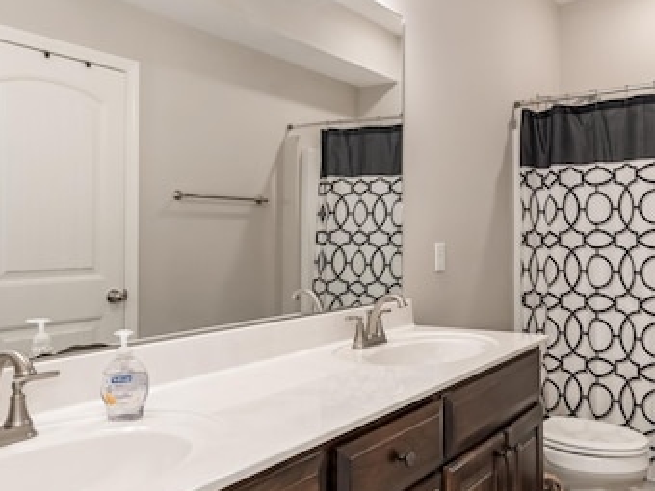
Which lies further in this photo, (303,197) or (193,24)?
(303,197)

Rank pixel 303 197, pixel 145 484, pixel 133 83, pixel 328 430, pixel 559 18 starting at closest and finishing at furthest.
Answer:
pixel 145 484 < pixel 328 430 < pixel 133 83 < pixel 303 197 < pixel 559 18

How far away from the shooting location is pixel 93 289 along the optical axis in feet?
4.37

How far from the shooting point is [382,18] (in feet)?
6.82

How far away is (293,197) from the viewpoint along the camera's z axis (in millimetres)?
1824

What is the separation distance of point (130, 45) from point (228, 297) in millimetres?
631

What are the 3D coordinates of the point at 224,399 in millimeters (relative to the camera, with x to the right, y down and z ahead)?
(-203, 312, 1291)

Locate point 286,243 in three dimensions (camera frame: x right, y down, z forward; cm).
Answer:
(-11, -1, 179)

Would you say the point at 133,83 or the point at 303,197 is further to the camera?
the point at 303,197

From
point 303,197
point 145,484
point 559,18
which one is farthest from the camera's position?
point 559,18

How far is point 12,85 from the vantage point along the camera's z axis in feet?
3.96

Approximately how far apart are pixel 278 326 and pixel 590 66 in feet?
8.56

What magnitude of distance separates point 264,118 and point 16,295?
78cm

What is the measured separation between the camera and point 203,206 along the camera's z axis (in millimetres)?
1563

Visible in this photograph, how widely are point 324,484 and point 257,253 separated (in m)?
0.77

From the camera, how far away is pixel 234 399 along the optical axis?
4.22ft

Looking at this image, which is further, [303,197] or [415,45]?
[415,45]

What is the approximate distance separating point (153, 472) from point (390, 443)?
0.44m

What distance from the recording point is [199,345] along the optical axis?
1.49 m

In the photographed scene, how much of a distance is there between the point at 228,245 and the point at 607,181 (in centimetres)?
183

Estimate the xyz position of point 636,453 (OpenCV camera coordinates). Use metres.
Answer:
(1.13, 0.76, 2.16)

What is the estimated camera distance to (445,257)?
2425mm

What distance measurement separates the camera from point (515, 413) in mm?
1744
